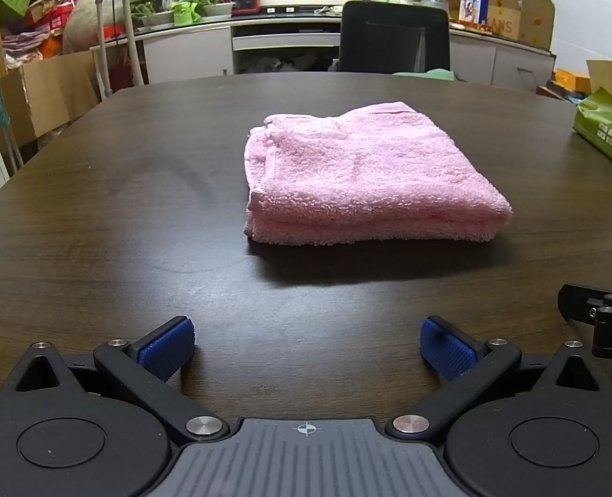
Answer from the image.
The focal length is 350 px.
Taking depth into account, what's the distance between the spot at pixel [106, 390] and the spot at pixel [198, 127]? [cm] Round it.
about 33 centimetres
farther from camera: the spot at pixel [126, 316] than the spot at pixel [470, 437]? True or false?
true
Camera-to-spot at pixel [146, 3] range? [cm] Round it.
about 124 centimetres
